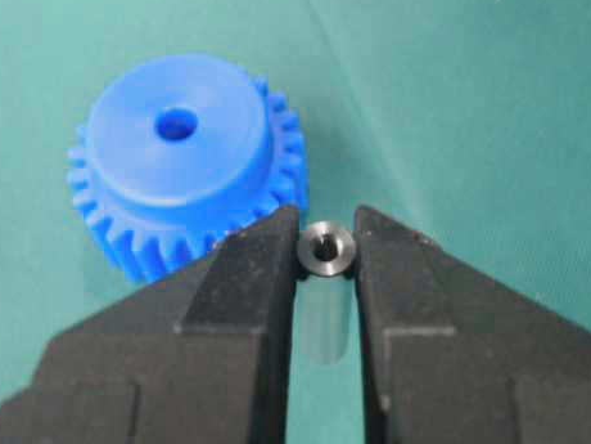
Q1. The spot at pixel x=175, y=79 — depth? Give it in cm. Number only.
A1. 28.0

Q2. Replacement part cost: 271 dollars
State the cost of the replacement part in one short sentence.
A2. The replacement part costs 271 dollars.

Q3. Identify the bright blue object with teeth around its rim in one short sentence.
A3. It is a gear with a hole through its center.

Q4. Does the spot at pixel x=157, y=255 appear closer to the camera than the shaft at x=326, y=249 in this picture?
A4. No.

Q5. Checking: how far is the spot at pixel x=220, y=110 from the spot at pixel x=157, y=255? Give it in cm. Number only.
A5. 5.1

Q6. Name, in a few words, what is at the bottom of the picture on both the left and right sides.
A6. Dark gripper fingers

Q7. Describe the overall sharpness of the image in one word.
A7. Blurry

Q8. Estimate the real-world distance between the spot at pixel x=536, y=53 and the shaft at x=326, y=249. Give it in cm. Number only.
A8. 22.2

